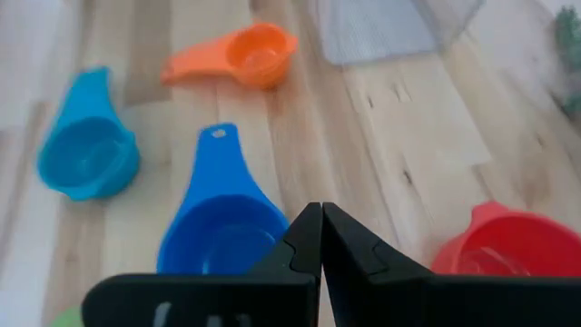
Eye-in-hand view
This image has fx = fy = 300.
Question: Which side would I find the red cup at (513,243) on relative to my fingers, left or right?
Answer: right

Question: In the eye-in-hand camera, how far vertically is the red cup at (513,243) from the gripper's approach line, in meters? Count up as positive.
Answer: -0.055

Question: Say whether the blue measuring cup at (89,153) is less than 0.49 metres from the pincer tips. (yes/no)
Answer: yes

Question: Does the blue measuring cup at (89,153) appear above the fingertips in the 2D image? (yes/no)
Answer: yes

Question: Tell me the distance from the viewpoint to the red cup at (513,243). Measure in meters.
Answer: 0.185

